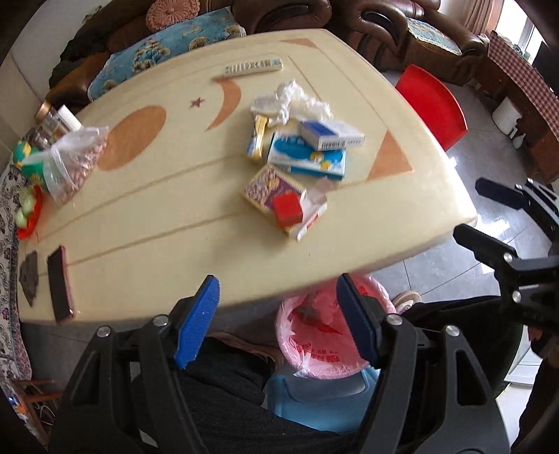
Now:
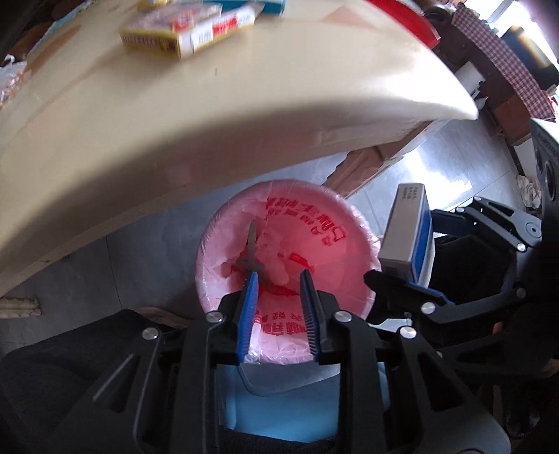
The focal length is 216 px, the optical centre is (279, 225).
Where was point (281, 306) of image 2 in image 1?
[325, 341]
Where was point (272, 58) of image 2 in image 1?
[335, 239]
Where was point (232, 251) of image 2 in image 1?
[296, 304]
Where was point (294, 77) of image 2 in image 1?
[345, 254]
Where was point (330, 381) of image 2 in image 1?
[350, 398]
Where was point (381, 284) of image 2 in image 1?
moved
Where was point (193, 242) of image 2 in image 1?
hidden
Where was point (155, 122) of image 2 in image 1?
[284, 280]
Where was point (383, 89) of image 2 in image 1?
[392, 249]
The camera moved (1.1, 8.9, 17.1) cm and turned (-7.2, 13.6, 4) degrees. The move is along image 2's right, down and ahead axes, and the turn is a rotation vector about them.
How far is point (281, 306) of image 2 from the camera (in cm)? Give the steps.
In image 1: (325, 341)
Lens distortion: too large to triangulate
Depth ≈ 42.8 cm
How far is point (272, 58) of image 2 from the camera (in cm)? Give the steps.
In image 1: (335, 239)
Lens distortion: too large to triangulate
Depth ≈ 11.0 cm
